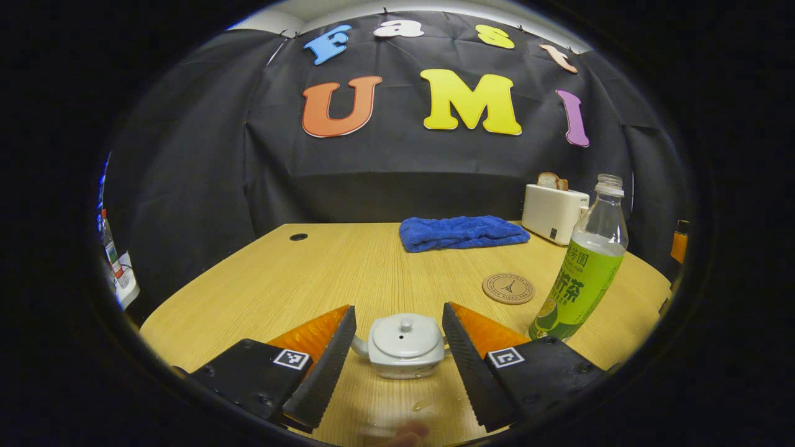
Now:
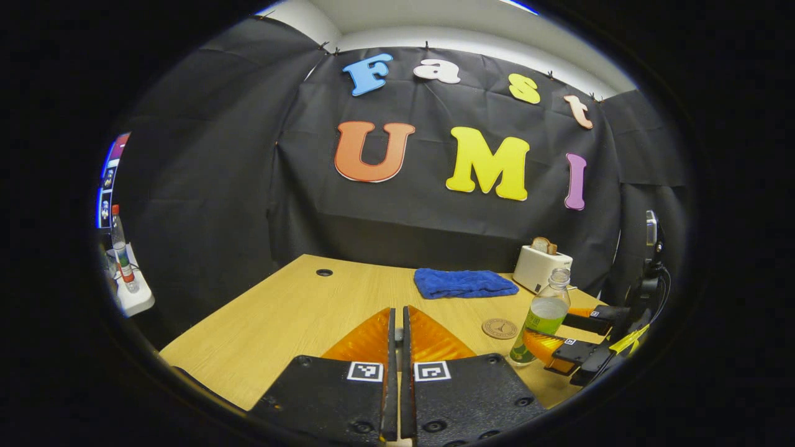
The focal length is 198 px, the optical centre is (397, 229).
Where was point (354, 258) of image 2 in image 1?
[337, 220]
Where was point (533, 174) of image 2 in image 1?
[524, 109]
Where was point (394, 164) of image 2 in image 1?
[363, 113]
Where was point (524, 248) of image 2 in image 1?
[529, 187]
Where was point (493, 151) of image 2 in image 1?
[472, 88]
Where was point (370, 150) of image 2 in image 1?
[337, 106]
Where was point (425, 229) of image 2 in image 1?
[408, 176]
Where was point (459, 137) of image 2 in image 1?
[430, 78]
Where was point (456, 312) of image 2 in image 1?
[448, 267]
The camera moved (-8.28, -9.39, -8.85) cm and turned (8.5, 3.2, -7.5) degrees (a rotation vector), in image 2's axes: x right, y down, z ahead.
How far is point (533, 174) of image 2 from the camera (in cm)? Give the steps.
Same point in image 1: (524, 109)
Lens distortion: too large to triangulate
Depth ≈ 64.8 cm
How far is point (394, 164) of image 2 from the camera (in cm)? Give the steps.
Same point in image 1: (363, 113)
Lens distortion: too large to triangulate
Depth ≈ 70.9 cm
